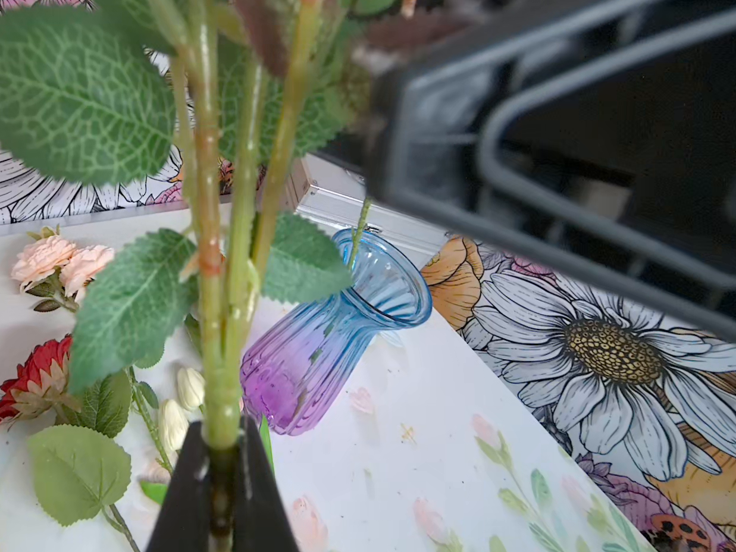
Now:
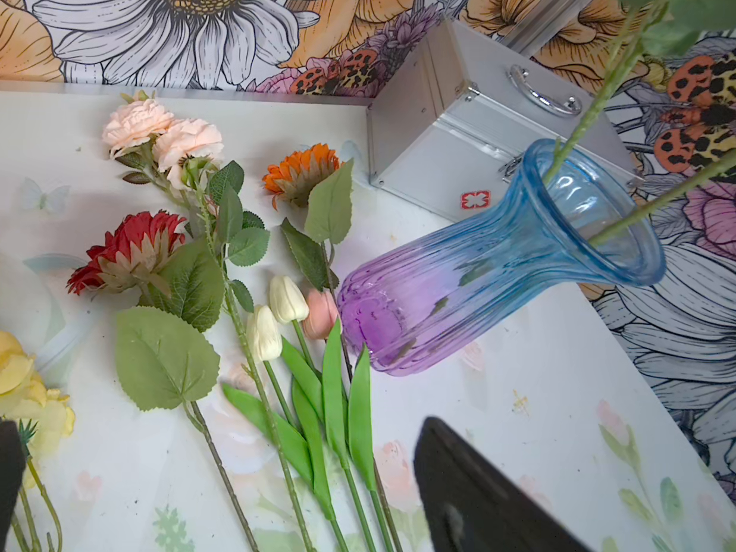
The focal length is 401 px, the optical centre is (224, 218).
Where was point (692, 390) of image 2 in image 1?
[544, 388]
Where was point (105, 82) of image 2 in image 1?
[13, 221]
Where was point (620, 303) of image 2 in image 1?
[479, 326]
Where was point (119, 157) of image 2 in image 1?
[29, 290]
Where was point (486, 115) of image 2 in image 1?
[329, 202]
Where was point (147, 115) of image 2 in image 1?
[50, 250]
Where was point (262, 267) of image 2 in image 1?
[170, 363]
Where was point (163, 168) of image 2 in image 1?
[71, 292]
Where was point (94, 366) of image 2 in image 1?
[16, 494]
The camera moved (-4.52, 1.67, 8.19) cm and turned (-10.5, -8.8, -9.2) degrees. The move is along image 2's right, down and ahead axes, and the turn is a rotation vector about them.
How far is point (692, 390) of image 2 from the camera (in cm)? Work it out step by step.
Match in image 1: (544, 388)
Lens distortion: small, but non-square pixels can throw off triangulation
Depth: about 54.9 cm
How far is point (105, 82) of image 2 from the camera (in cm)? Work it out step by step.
Match in image 1: (13, 221)
Lens distortion: small, but non-square pixels can throw off triangulation
Depth: about 47.7 cm
